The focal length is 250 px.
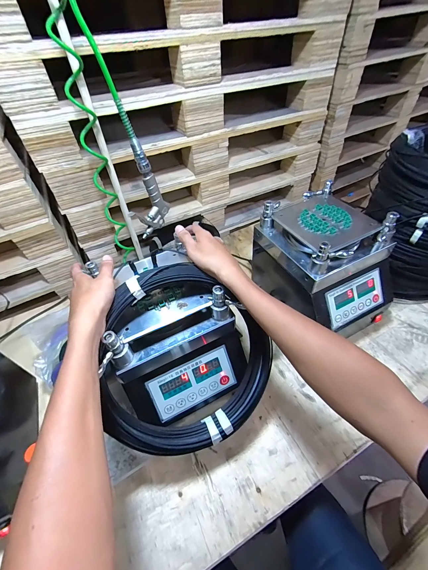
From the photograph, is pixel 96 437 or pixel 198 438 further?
pixel 198 438

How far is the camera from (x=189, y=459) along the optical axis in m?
0.50

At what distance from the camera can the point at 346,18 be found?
0.77 meters

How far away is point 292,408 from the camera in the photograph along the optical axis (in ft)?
1.81

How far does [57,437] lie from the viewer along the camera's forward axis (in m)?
0.23

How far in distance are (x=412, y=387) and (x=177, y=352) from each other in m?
0.54

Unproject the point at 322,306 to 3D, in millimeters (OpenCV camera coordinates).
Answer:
(229, 45, 528)

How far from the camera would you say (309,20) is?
74.6cm

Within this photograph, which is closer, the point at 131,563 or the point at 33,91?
the point at 131,563

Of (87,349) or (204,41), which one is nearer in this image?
(87,349)

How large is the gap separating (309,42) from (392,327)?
0.91 meters

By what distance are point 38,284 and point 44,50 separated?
26.47 inches

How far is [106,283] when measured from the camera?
371mm

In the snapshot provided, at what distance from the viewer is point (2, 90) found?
55.2 cm

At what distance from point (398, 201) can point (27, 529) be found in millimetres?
797

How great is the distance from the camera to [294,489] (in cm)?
45.8

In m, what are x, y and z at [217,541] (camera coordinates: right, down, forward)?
(0.006, 0.429, 0.418)

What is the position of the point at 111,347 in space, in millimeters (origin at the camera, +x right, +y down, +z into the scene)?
(-146, 90, 357)

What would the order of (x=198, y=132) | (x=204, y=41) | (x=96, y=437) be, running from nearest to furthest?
(x=96, y=437)
(x=204, y=41)
(x=198, y=132)

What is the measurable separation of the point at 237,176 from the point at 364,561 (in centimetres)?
121.9

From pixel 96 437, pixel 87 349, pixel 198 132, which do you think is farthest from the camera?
pixel 198 132

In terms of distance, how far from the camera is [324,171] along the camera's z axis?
115.2cm

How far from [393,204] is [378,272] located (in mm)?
194
